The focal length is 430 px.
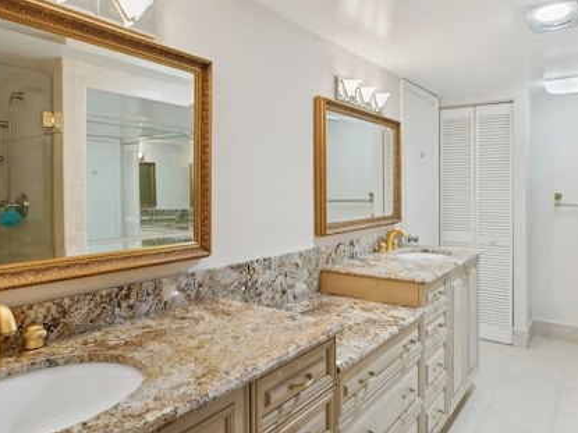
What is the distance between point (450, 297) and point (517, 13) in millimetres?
1513

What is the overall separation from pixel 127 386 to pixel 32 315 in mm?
371

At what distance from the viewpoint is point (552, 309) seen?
403cm

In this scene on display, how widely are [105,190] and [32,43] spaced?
1.53 feet

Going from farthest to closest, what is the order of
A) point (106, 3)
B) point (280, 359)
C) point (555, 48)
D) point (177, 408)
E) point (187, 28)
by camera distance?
1. point (555, 48)
2. point (187, 28)
3. point (106, 3)
4. point (280, 359)
5. point (177, 408)

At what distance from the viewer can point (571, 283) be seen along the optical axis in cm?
393

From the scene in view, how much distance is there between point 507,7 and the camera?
6.52 ft

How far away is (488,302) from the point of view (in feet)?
12.8

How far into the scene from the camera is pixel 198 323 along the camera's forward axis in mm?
1436

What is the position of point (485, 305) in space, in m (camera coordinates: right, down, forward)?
(1.80, 0.82, 3.93)

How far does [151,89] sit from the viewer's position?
5.07 ft

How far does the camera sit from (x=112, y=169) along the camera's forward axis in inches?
56.9

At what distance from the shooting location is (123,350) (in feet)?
3.91

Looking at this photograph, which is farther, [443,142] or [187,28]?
[443,142]

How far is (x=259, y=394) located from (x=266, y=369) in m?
0.09

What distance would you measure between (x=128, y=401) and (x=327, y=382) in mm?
703

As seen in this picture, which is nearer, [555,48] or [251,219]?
[251,219]

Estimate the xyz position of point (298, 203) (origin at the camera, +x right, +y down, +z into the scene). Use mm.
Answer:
(53, -67, 2252)

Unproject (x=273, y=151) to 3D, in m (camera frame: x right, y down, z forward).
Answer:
(-0.07, -0.32, 2.07)

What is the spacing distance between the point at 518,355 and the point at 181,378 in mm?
3494

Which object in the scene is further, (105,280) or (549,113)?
(549,113)

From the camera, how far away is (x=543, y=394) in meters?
2.94

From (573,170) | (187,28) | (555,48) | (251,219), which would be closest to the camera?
(187,28)
